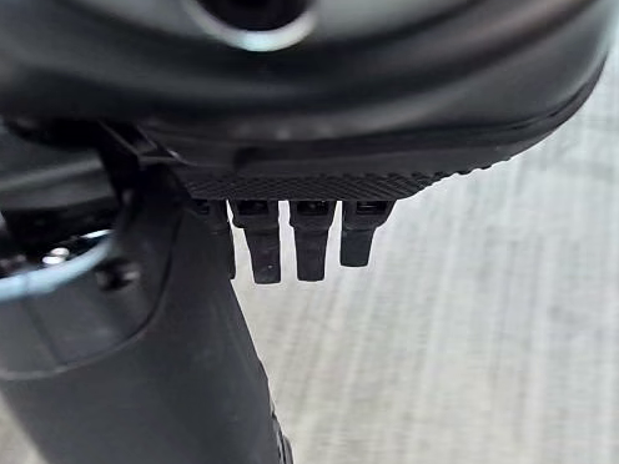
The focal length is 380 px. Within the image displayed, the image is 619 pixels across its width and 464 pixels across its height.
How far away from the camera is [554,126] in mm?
67

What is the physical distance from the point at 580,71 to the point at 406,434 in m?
0.526

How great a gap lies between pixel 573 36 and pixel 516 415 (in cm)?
55.4

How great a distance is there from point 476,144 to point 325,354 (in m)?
0.519

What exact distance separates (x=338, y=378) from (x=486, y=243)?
0.304 meters

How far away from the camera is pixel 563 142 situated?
0.641 m

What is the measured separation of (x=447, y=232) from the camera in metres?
0.600

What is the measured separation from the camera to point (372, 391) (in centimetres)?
51.6

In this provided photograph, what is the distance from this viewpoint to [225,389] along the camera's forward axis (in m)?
0.064

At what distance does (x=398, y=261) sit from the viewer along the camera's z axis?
589mm

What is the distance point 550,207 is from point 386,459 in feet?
1.471

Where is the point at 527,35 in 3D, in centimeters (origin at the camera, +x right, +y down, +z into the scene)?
(2.9, -2.7, 5.2)

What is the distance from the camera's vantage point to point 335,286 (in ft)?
1.926

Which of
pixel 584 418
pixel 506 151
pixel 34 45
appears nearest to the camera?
pixel 34 45

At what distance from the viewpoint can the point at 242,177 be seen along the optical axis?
7.3 cm

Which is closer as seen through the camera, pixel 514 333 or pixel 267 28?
pixel 267 28

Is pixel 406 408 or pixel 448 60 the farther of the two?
pixel 406 408

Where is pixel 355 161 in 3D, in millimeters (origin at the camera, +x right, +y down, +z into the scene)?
(8, -12, 66)

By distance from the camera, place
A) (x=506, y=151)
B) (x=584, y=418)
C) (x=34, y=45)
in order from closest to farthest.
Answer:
(x=34, y=45), (x=506, y=151), (x=584, y=418)

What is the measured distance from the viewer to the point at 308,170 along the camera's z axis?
2.68 inches

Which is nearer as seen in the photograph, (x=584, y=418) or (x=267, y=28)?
(x=267, y=28)

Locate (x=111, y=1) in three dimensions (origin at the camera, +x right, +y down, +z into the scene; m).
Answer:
(-0.023, -0.026, 0.044)

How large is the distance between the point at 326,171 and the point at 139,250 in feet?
0.114
